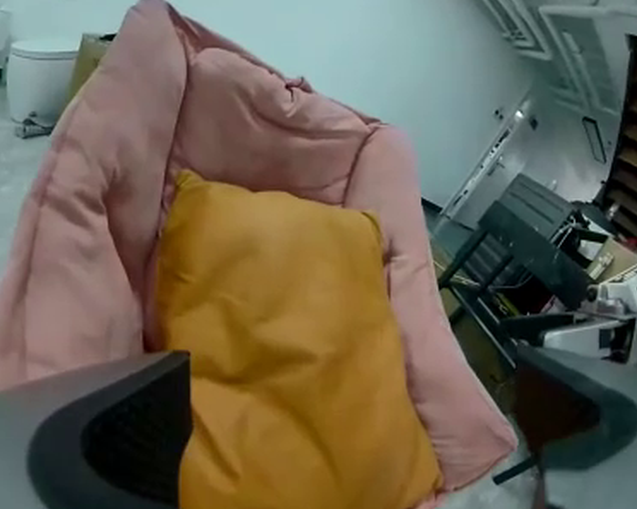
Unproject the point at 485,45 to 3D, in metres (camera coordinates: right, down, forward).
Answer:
(1.661, -2.156, 1.809)

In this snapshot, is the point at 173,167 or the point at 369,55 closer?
the point at 173,167

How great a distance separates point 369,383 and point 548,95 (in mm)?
4247

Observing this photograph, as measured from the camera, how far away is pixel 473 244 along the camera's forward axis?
3.741 feet

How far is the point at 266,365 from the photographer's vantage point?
0.274 meters

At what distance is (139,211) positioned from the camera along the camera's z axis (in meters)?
0.307

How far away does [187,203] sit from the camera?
348 mm

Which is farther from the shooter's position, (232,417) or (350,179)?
(350,179)

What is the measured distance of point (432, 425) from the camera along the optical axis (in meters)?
0.350

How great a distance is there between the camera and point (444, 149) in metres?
2.538

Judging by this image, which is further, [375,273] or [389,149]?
[389,149]

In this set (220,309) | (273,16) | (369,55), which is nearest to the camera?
(220,309)

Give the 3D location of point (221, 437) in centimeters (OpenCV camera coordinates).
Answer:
(-9.8, 17.9, 22.5)

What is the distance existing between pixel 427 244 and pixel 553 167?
4.546 m

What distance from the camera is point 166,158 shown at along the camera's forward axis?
1.140 ft

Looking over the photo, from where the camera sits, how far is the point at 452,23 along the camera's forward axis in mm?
1650

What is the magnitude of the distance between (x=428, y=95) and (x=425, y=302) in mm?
2488

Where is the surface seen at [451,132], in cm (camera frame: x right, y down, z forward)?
(144.3, -134.2, 241.4)

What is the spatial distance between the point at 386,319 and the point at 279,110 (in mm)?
391

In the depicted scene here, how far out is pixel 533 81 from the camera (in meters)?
2.115

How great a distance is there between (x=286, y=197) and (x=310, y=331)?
0.208m

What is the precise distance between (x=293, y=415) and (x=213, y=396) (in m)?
0.086

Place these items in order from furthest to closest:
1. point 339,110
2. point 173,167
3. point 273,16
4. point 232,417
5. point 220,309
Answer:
1. point 273,16
2. point 339,110
3. point 173,167
4. point 220,309
5. point 232,417
